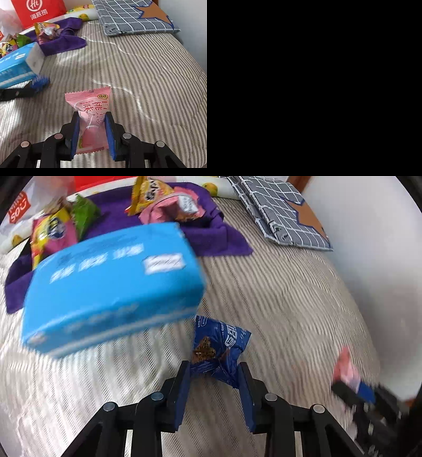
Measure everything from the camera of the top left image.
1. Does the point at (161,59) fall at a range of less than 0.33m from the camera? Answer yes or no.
yes
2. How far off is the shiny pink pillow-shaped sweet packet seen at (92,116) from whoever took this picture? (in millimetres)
104mm
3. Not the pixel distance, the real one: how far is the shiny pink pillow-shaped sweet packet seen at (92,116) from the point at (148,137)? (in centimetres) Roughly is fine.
8cm
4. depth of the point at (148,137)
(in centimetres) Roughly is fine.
13cm
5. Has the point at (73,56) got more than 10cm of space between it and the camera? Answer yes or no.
yes
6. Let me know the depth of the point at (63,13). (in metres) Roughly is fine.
0.42m
